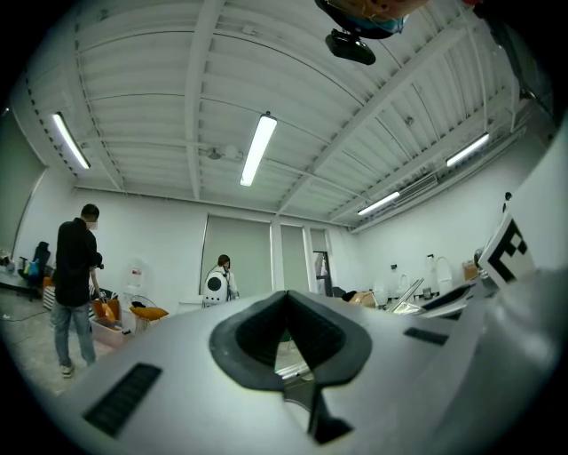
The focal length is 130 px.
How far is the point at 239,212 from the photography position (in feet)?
9.986

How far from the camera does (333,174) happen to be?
7.738ft

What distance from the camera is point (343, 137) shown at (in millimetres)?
1496

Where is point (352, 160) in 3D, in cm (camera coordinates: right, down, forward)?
(116.4, -113.4, 202.2)

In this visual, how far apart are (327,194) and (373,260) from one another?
2813 millimetres

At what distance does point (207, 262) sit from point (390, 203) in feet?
15.967

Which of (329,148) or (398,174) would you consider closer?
(329,148)

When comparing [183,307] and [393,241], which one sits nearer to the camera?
[183,307]

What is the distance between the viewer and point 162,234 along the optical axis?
6.895 ft

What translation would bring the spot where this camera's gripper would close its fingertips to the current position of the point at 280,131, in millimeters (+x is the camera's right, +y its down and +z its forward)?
(-72, -1306, 1433)

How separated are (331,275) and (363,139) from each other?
3385mm

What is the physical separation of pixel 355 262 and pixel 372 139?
11.996 feet

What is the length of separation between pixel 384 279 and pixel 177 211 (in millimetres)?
5744

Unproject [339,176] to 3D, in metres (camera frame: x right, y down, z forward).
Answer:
(1.058, -0.972, 2.408)

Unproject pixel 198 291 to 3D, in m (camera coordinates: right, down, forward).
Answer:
(-1.587, 1.187, 2.075)

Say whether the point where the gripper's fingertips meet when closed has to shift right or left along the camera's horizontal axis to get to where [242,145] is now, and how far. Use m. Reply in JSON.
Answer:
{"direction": "left", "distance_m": 0.606}

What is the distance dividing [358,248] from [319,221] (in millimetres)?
1845

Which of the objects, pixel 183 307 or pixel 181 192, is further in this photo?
pixel 181 192

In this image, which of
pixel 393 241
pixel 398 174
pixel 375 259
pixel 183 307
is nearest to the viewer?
pixel 183 307

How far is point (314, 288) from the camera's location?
123.34 inches

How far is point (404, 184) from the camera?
2.558 meters

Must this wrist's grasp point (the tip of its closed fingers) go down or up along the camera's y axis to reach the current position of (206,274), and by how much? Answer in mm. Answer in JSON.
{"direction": "down", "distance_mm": 884}

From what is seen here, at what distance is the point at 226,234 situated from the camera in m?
2.814

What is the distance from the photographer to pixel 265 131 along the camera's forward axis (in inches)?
48.93

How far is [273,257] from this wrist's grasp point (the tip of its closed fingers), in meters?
2.998

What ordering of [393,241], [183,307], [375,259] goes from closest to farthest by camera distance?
[183,307], [393,241], [375,259]

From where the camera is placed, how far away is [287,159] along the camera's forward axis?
6.580ft
